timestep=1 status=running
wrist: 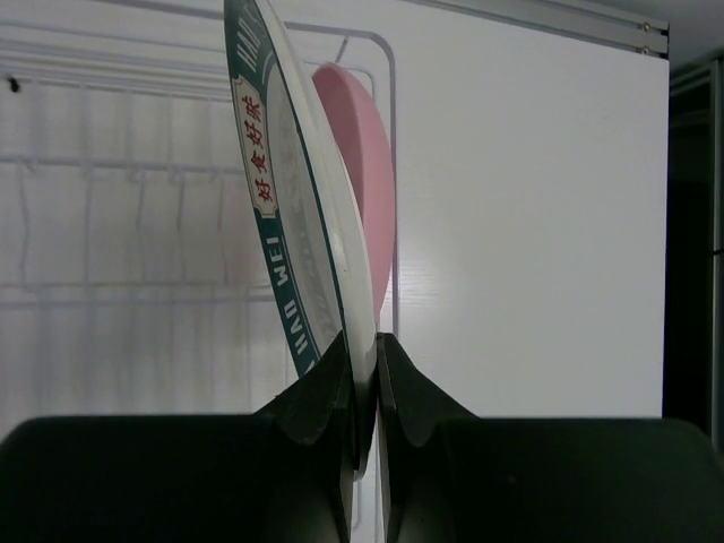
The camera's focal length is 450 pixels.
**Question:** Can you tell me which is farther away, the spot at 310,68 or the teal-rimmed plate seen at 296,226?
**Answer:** the spot at 310,68

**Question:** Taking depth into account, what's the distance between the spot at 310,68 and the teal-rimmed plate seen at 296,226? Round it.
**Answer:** 11 inches

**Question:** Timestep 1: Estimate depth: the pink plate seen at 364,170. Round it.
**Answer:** 8 inches

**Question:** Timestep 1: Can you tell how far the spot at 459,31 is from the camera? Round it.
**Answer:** 18 inches

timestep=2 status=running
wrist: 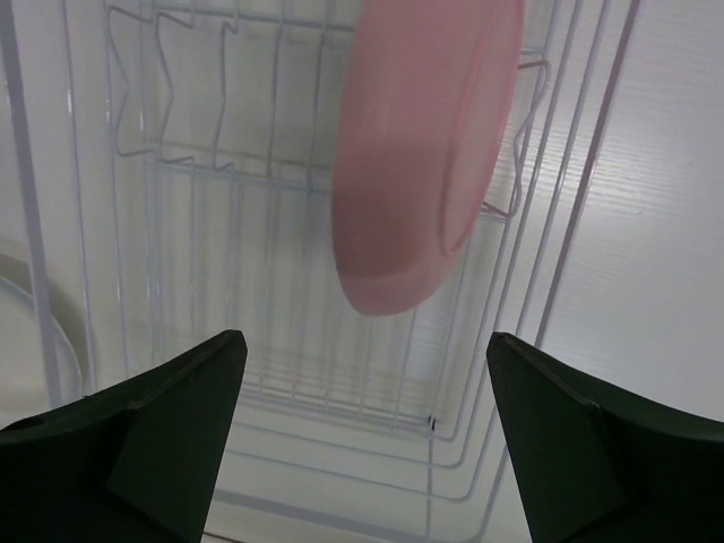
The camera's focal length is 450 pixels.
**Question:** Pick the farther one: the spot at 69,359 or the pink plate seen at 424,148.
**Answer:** the spot at 69,359

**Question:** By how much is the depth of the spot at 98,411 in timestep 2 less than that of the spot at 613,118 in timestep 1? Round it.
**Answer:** 17 inches

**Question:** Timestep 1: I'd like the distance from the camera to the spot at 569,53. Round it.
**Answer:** 20 inches

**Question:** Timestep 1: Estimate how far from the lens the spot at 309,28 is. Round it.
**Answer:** 16 inches

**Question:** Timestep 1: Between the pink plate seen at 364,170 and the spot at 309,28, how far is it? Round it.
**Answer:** 11 inches

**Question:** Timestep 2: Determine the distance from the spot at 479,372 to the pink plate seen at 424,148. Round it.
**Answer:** 11 inches

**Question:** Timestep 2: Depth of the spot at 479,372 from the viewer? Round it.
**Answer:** 15 inches

